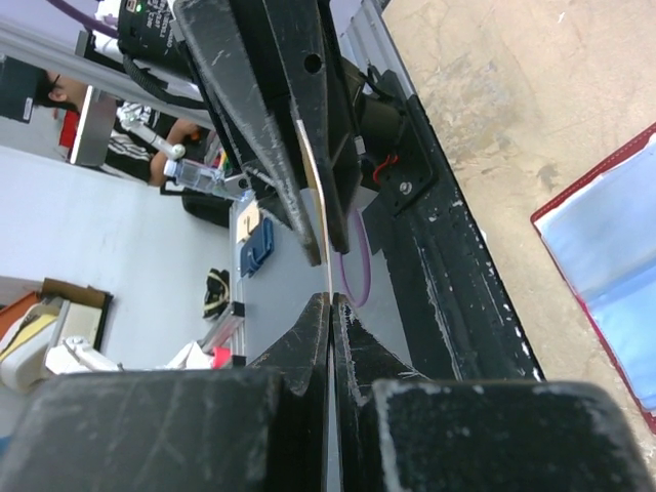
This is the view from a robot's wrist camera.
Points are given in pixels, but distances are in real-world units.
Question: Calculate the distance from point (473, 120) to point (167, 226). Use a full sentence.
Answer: As the crow flies, point (473, 120) to point (167, 226) is 273.0 cm.

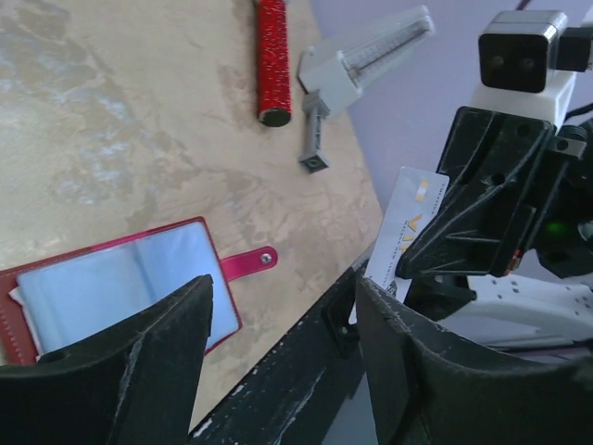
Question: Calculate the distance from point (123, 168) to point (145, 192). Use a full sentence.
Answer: As the crow flies, point (123, 168) to point (145, 192) is 2.3 cm.

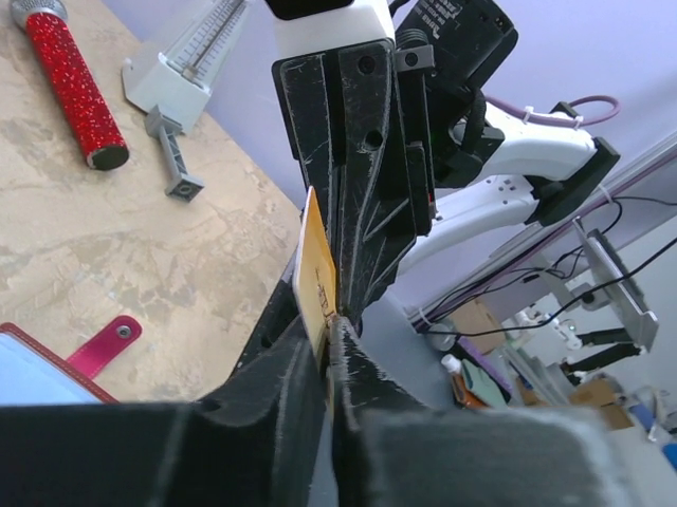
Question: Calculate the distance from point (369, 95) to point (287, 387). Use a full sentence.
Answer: As the crow flies, point (369, 95) to point (287, 387) is 14.0 cm.

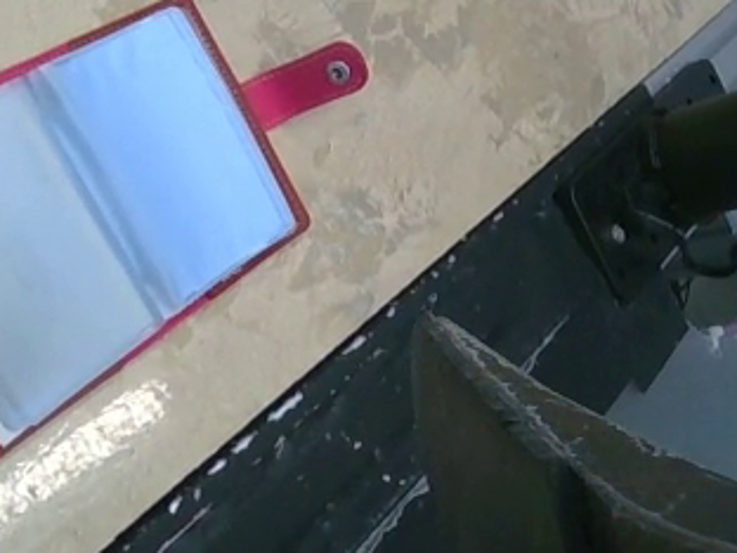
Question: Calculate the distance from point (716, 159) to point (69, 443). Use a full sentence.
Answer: As the crow flies, point (716, 159) to point (69, 443) is 36.1 cm.

